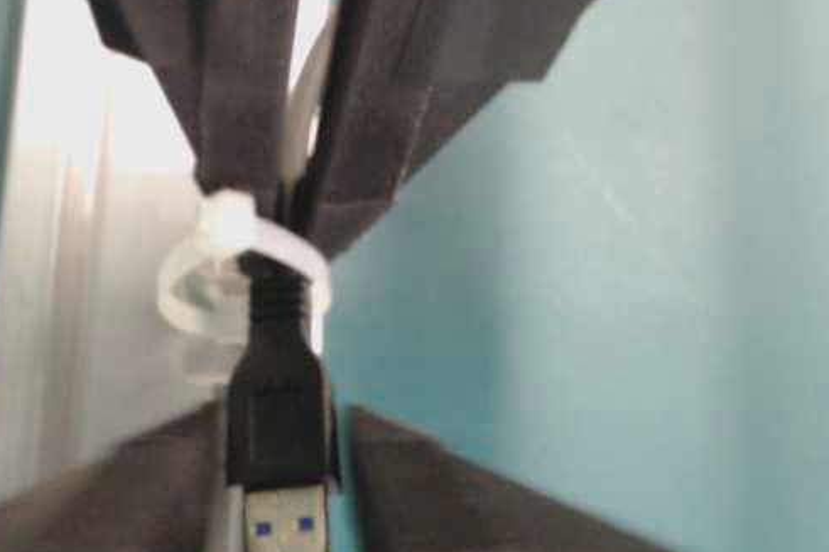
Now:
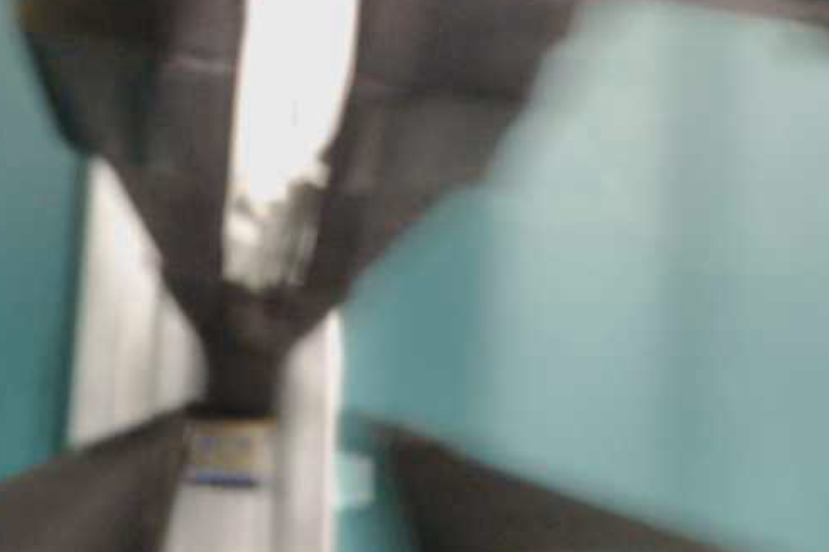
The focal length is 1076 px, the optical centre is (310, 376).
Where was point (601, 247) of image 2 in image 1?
[651, 330]
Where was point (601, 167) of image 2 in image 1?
[646, 231]
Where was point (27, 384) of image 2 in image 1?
out of view
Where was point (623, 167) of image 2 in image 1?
[674, 230]
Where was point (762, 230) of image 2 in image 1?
out of view
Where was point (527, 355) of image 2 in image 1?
[561, 470]
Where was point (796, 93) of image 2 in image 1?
out of view
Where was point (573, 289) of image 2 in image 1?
[616, 384]
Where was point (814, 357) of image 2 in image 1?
out of view
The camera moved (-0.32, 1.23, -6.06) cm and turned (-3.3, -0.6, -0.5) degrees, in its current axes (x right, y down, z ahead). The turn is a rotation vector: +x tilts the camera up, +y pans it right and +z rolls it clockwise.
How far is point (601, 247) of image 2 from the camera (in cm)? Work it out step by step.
Same point in image 1: (651, 330)
Lens distortion: small
With the camera's turn undone = (651, 330) rotated by (3.3, 0.6, 0.5) degrees = (666, 270)
Disparity in x = 666 - 601 = 65 px
Pixels from centre = 666 - 310 = 356 px
Depth = (focal length · move right - pixels from centre · move ahead) / disparity = (1076 · (-0.32) - 356 · (-6.06)) / 65 = (-344.32 - (-2157.36)) / 65 = 1813.04 / 65 = 27.9 cm
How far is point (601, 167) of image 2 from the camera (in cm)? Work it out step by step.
Same point in image 1: (646, 231)
Lens distortion: small
With the camera's turn undone = (646, 231) rotated by (3.3, 0.6, 0.5) degrees = (663, 170)
Disparity in x = 663 - 601 = 62 px
Pixels from centre = 663 - 310 = 353 px
Depth = (focal length · move right - pixels from centre · move ahead) / disparity = (1076 · (-0.32) - 353 · (-6.06)) / 62 = (-344.32 - (-2139.18)) / 62 = 1794.86 / 62 = 28.9 cm
